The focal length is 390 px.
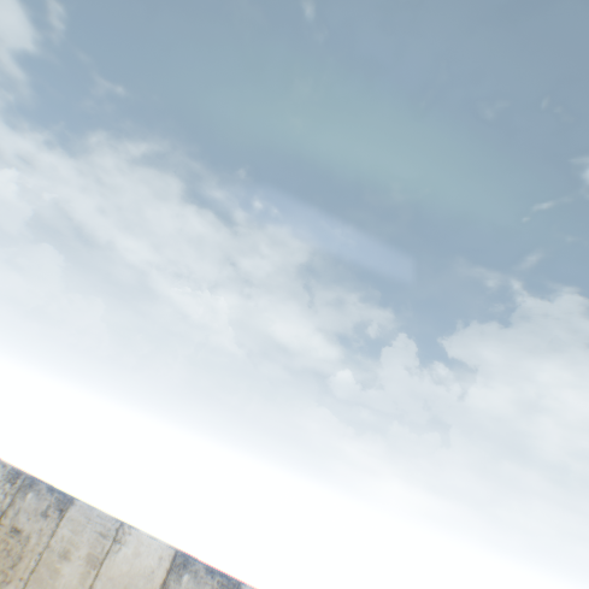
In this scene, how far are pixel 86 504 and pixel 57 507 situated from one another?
0.58 m

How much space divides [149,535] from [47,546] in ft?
6.46

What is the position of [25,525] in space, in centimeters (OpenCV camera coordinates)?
(-516, 447, 757)

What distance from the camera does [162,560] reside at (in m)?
6.86

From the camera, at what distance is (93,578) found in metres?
6.92

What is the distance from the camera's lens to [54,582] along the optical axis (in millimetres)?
7007

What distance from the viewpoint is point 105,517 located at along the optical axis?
24.2ft

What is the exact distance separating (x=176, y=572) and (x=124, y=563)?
1.01 metres

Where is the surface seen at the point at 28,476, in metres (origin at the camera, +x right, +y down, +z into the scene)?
(-5.43, 3.73, 8.04)

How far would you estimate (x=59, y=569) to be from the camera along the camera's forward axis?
7.10 meters

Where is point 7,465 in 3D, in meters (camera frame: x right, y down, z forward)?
(-5.98, 3.59, 8.23)

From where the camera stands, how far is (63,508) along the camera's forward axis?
7599mm

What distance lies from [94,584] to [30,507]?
6.84ft

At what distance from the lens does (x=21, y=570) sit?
23.6ft

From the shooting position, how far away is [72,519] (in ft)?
24.5

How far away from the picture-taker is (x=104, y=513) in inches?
292
